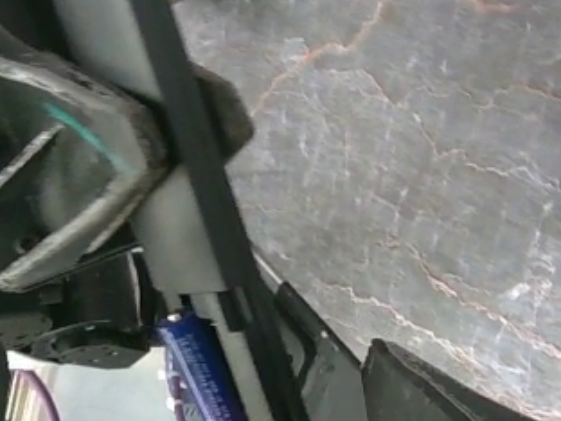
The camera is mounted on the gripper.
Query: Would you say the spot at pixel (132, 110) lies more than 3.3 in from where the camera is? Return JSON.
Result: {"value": true}
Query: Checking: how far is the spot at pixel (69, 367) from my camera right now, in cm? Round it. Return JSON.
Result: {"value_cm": 72}
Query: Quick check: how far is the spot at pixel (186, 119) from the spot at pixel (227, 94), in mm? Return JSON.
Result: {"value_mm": 11}
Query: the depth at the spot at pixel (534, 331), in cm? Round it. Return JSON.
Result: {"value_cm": 30}
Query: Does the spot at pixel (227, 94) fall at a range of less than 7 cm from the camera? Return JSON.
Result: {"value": false}
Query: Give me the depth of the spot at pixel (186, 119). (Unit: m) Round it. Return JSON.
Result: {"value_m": 0.13}
